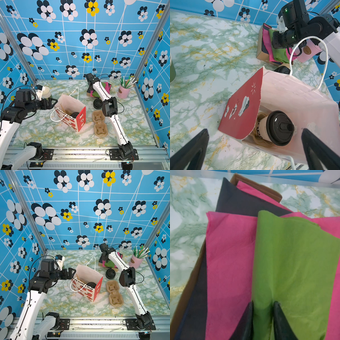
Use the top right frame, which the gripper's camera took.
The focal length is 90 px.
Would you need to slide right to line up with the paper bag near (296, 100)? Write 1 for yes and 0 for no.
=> 1
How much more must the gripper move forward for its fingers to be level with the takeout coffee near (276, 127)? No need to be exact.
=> 12cm
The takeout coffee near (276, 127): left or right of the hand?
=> right
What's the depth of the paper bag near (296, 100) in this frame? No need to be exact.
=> 27cm
